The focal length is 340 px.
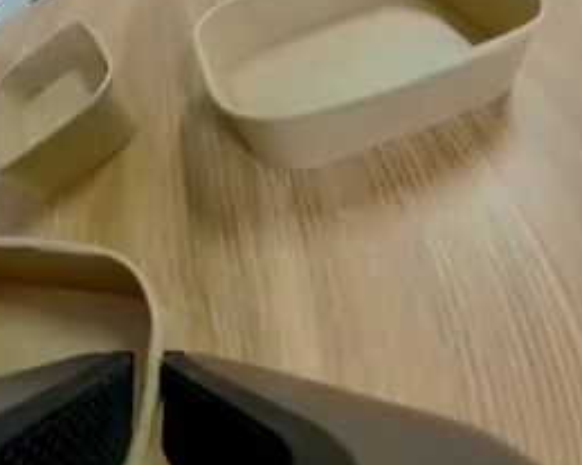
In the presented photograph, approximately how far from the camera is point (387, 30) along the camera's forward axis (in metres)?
0.196

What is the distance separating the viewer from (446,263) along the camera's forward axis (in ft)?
0.461

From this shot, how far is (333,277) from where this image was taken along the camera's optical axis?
0.144 m

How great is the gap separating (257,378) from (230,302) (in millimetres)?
56

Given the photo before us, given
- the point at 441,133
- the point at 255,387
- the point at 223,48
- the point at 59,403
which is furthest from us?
the point at 223,48

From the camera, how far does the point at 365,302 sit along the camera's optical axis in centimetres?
13.9

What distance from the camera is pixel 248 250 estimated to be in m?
0.154

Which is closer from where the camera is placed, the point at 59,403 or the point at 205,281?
the point at 59,403

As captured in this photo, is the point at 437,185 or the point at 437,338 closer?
the point at 437,338

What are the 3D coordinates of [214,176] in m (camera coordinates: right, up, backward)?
(-0.039, 0.029, -0.174)

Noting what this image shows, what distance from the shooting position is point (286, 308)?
14.1cm

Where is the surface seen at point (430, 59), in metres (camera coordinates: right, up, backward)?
(0.081, 0.089, -0.179)

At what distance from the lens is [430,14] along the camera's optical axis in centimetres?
19.5

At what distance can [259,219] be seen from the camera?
0.525 ft

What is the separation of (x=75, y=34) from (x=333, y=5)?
226mm

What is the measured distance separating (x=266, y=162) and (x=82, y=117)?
10.9cm

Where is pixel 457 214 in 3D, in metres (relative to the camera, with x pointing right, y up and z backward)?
(0.069, 0.006, -0.148)

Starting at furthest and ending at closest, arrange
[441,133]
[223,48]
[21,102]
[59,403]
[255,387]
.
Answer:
[21,102]
[223,48]
[441,133]
[255,387]
[59,403]

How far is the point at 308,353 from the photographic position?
5.22 inches

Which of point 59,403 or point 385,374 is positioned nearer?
point 59,403

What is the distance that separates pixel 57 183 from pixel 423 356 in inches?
8.58

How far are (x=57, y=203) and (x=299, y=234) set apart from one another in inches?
6.22

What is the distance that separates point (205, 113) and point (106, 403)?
170 millimetres
